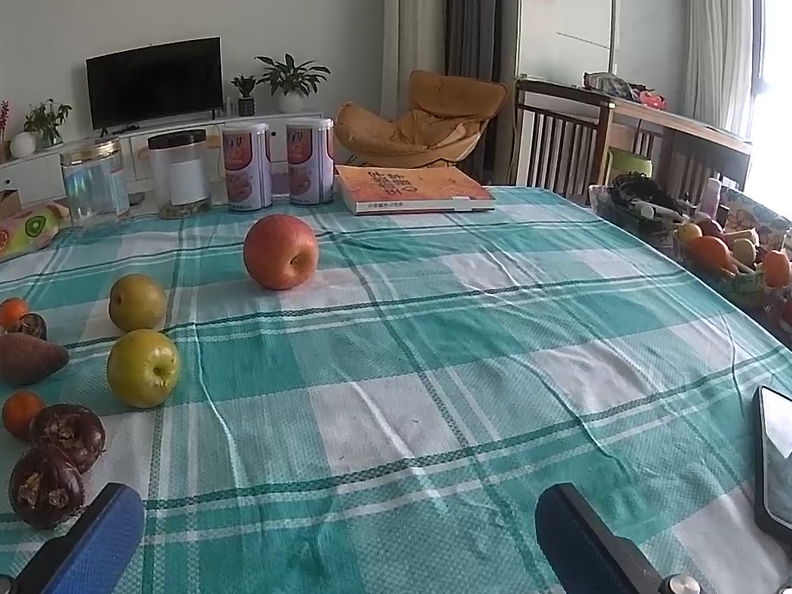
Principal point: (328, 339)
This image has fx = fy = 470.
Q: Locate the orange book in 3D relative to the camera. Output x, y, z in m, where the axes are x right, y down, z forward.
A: (0.044, -0.223, 0.606)
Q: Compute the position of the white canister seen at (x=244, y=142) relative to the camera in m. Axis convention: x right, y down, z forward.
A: (-0.121, -0.275, 0.553)
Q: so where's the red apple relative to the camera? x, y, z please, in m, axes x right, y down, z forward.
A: (-0.046, -0.088, 0.382)
